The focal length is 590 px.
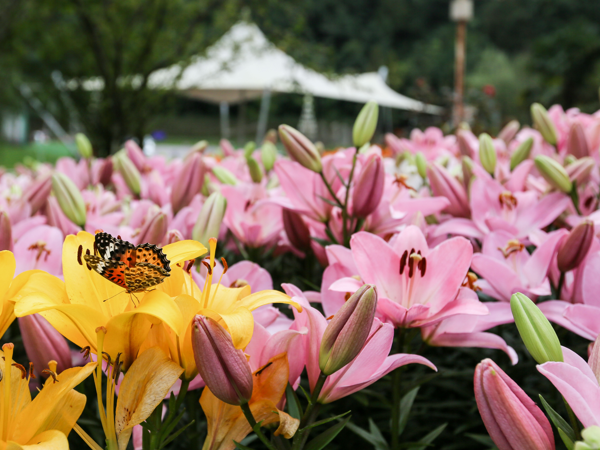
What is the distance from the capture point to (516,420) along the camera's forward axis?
1.34 feet

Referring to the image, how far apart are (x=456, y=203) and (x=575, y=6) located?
35740mm

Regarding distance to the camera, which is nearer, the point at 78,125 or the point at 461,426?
the point at 461,426

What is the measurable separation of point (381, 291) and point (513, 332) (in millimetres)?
317

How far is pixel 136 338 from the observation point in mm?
418

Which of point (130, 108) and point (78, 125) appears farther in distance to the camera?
point (78, 125)

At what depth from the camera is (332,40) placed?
33.1 meters

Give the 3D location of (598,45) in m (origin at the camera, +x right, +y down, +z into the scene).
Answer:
(7.70, -4.64, 15.49)

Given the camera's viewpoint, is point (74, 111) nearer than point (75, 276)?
No

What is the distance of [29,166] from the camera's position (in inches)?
83.1

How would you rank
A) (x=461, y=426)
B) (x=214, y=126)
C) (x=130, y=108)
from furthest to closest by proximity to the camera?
1. (x=214, y=126)
2. (x=130, y=108)
3. (x=461, y=426)

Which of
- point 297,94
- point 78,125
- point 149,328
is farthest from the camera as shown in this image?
point 297,94

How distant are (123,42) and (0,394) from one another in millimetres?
5872

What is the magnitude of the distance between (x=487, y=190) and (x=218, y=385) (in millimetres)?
583

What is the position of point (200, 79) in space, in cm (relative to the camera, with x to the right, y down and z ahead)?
(-125, -181, 730)

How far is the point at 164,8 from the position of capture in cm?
584

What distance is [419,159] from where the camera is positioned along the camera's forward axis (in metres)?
1.12

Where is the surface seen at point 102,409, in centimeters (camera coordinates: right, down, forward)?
(-14, 13, 40)

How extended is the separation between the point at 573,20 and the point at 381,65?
10.0 meters

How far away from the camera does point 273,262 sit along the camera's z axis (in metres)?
0.92

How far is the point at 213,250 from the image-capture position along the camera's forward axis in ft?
1.65

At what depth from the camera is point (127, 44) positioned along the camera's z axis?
6.35m

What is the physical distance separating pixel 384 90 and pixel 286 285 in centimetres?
1710
